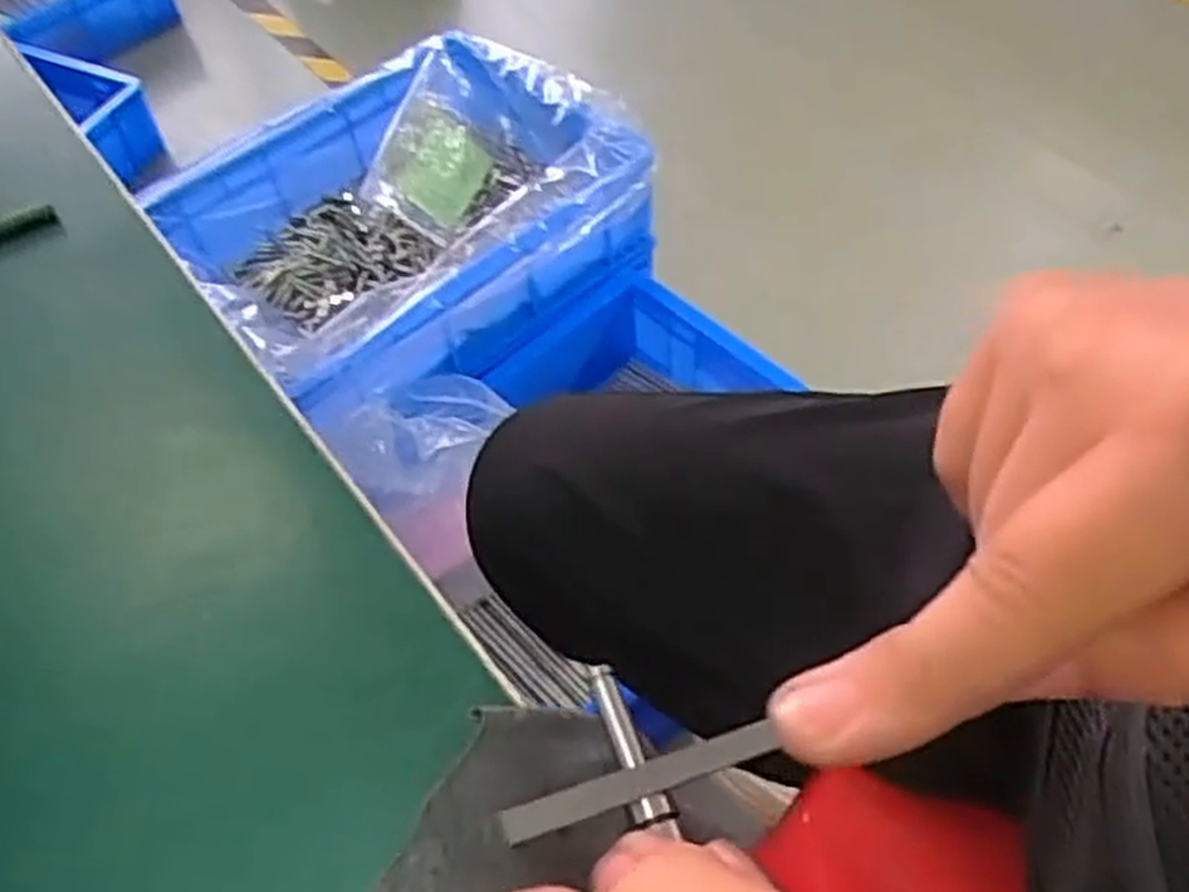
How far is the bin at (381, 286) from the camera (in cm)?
93.3
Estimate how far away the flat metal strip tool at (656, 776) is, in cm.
15.4
